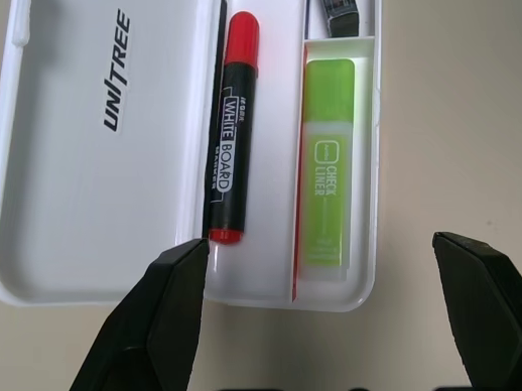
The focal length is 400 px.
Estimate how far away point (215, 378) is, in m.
0.198
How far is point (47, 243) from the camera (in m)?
0.143
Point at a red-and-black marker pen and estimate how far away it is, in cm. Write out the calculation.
Pixel: (229, 183)
Edge pixels: (225, 243), (243, 12)
Apparent size = √((243 - 225)² + (243 - 12)²) = 232 px
Real size ≈ 12.4 cm
Depth = focal length · real size / apparent size = 400 · 12.4 / 232 = 21.4 cm
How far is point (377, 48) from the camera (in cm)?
20.8
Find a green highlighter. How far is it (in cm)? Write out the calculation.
Pixel: (328, 128)
Edge pixels: (323, 280), (330, 60)
Apparent size = √((330 - 323)² + (280 - 60)²) = 220 px
Real size ≈ 11.3 cm
Depth = focal length · real size / apparent size = 400 · 11.3 / 220 = 20.5 cm
